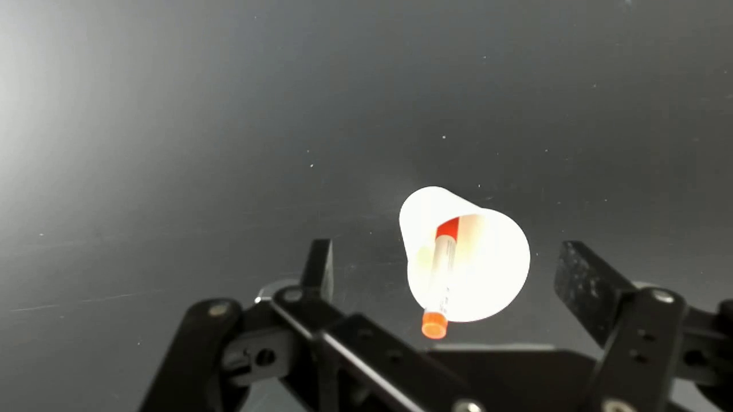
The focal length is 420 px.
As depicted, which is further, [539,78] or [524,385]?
[539,78]

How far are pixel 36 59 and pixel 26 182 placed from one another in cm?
10.0

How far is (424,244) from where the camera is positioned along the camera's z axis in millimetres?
295

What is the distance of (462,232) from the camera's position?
1.186ft

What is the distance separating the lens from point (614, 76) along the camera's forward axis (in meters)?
0.380

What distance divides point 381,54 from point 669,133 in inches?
11.45

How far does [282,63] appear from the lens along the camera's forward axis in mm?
341

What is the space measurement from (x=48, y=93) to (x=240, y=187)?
0.159 meters

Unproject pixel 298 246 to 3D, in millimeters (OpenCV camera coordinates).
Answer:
(-67, 36, 394)

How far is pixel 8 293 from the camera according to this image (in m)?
0.374

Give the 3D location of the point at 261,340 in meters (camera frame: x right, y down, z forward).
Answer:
(-0.028, 0.035, 0.111)

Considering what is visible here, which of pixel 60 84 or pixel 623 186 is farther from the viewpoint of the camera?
pixel 623 186

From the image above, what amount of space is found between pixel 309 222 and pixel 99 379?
26.2 cm

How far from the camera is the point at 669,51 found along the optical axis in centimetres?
37.8

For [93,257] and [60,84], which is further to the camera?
[93,257]

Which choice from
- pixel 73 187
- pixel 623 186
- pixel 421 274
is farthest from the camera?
pixel 623 186

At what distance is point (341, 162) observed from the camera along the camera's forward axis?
374 mm

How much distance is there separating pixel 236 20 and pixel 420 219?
210 millimetres

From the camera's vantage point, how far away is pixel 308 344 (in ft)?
0.330

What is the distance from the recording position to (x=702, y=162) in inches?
16.54

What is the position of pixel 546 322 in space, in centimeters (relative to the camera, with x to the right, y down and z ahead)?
(19.4, 12.6, 46.1)

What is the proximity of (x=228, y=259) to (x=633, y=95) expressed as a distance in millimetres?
404

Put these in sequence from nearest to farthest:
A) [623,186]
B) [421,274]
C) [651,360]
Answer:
[651,360], [421,274], [623,186]
